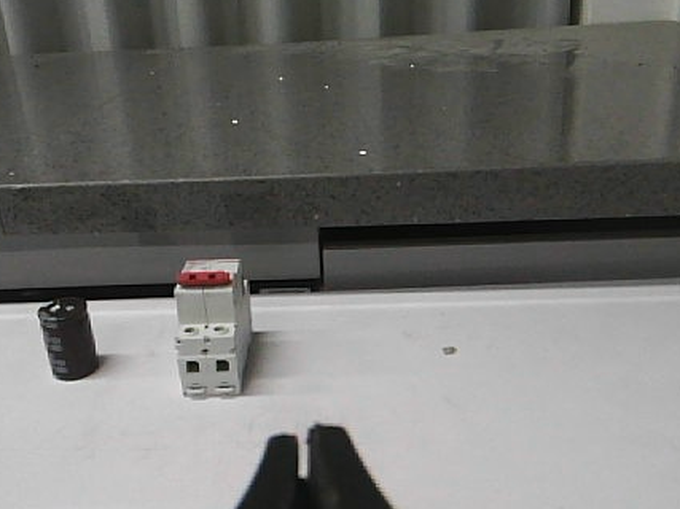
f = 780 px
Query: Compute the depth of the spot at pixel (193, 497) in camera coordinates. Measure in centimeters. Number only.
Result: 38.6
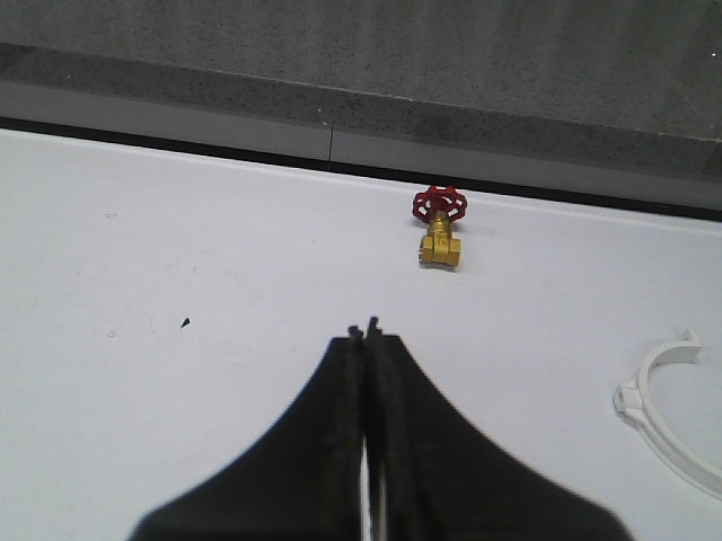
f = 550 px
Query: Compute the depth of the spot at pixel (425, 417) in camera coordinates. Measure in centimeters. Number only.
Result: 8.6
